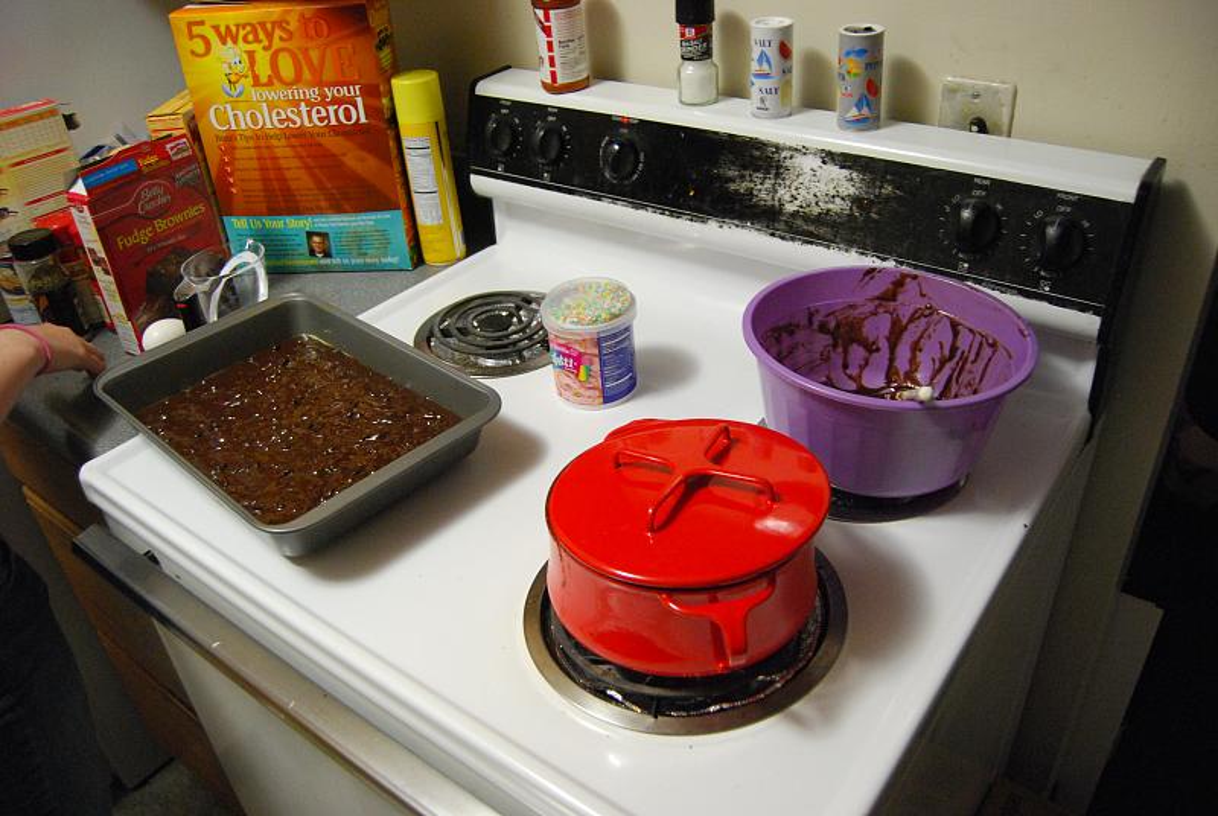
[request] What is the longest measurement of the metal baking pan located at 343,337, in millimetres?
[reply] Roughly 336 millimetres at its longest.
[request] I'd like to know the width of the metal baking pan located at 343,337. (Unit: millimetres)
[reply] About 217 millimetres, judging by the image.
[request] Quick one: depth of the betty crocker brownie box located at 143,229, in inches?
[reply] Approximately 54.0 inches.
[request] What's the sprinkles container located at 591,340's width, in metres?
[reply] It's about 0.073 metres across.
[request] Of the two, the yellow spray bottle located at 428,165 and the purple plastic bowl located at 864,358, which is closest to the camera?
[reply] The purple plastic bowl is the nearer one.
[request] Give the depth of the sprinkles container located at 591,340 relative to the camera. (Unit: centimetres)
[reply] Approximately 118.5 centimetres.
